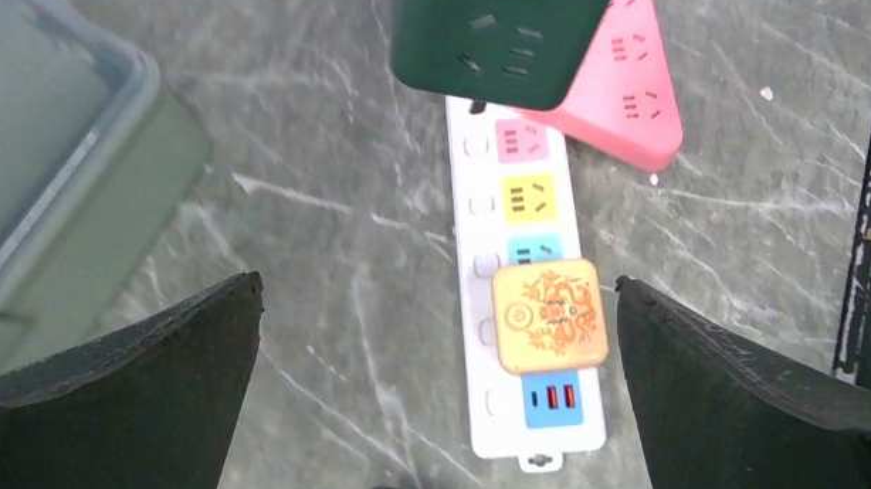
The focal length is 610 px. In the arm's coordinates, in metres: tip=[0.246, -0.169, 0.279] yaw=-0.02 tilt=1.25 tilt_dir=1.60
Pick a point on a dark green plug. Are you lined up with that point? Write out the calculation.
Dark green plug: pixel (491, 38)
Spot straight below the gripper: (504, 370)
Error right in the image ≈ 0.015 m (measured in the arm's xy plane; from this camera angle, the point appears left of the landing spot)
Error up in the image ≈ 0.065 m
Image right, in the arm's axes = (cos(yaw), sin(yaw)) = (cos(-0.02), sin(-0.02)) = (1.000, -0.020)
Image up, in the arm's axes = (-sin(yaw), cos(yaw)) = (0.020, 1.000)
Move = error right · image right + error up · image up = 0.015 · (1.000, -0.020) + 0.065 · (0.020, 1.000) = (0.016, 0.065) m
Goal = tip + move = (0.246, -0.169) + (0.016, 0.065) = (0.262, -0.104) m
Distance to move = √(0.016² + 0.065²) = 0.067 m
Lined up (within 0.02 m)? 0.067 ≥ 0.02, so no
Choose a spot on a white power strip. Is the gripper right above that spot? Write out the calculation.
White power strip: pixel (507, 152)
Spot straight below the gripper: (504, 370)
Error right in the image ≈ -0.001 m
Error up in the image ≈ 0.149 m
Image right, in the arm's axes = (cos(yaw), sin(yaw)) = (cos(-0.02), sin(-0.02)) = (1.000, -0.020)
Image up, in the arm's axes = (-sin(yaw), cos(yaw)) = (0.020, 1.000)
Move = error right · image right + error up · image up = -0.001 · (1.000, -0.020) + 0.149 · (0.020, 1.000) = (0.002, 0.149) m
Goal = tip + move = (0.246, -0.169) + (0.002, 0.149) = (0.248, -0.020) m
Distance to move = √(0.002² + 0.149²) = 0.149 m
Lined up (within 0.02 m)? 0.149 ≥ 0.02, so no
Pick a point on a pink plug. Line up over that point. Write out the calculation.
Pink plug: pixel (616, 114)
Spot straight below the gripper: (504, 370)
Error right in the image ≈ 0.070 m
Error up in the image ≈ 0.158 m
Image right, in the arm's axes = (cos(yaw), sin(yaw)) = (cos(-0.02), sin(-0.02)) = (1.000, -0.020)
Image up, in the arm's axes = (-sin(yaw), cos(yaw)) = (0.020, 1.000)
Move = error right · image right + error up · image up = 0.070 · (1.000, -0.020) + 0.158 · (0.020, 1.000) = (0.073, 0.157) m
Goal = tip + move = (0.246, -0.169) + (0.073, 0.157) = (0.319, -0.012) m
Distance to move = √(0.073² + 0.157²) = 0.173 m
Already lined up (within 0.02 m)? 0.173 ≥ 0.02, so no
